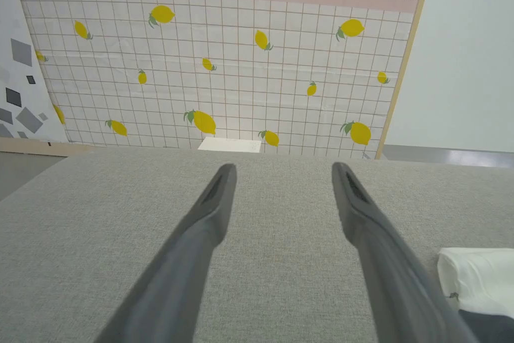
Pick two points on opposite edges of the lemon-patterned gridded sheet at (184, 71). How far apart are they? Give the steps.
Real size: about 125.4 cm
Opposite edges: (41, 65), (395, 82)
Apparent size = sqrt((395 - 41)^2 + (82 - 65)^2) = 354 px
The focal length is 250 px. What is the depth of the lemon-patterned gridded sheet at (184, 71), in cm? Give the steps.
Distance from the camera = focal length * real size / apparent size = 250 * 125.4 / 354 = 88.6 cm
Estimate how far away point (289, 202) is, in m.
0.32
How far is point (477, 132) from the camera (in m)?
1.08
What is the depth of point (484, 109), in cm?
102.8
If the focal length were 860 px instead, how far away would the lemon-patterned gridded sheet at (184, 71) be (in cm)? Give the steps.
Distance from the camera = focal length * real size / apparent size = 860 * 125.4 / 354 = 304.6 cm
